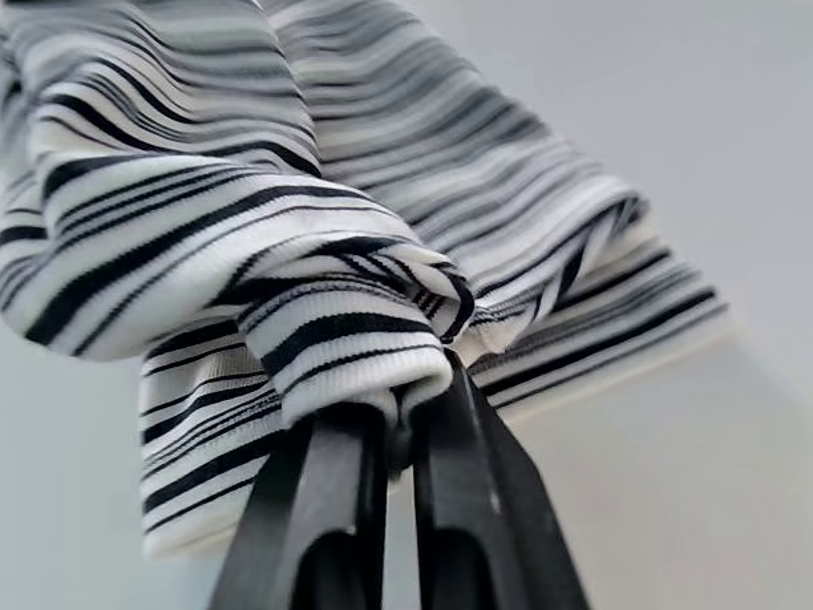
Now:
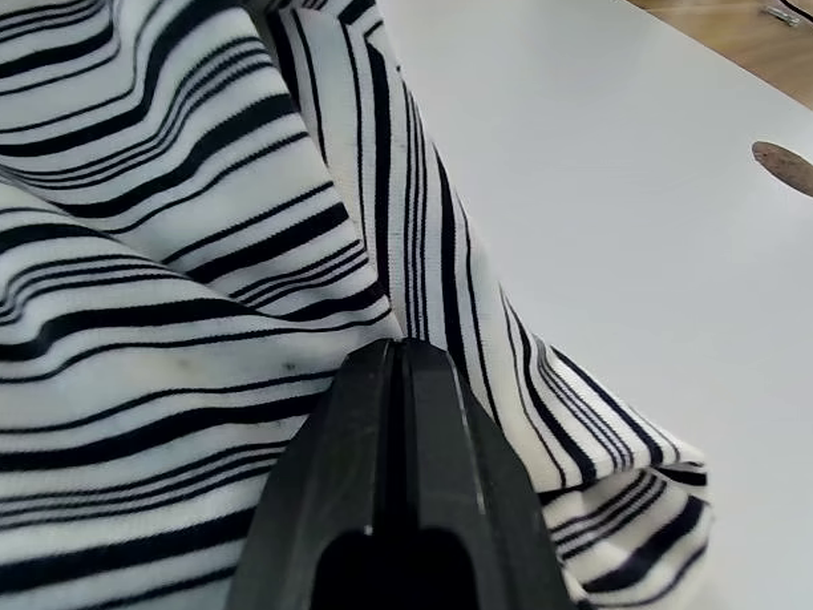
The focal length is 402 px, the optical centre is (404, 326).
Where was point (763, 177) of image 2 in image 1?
out of view
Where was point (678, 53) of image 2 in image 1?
out of view
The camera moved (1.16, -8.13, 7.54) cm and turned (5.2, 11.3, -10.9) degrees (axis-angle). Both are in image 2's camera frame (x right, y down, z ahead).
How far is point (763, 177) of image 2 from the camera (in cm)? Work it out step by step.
Same point in image 1: out of view, so can't triangulate
Depth: about 22.3 cm
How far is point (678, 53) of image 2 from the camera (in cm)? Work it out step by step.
Same point in image 1: out of view, so can't triangulate
Depth: about 30.5 cm
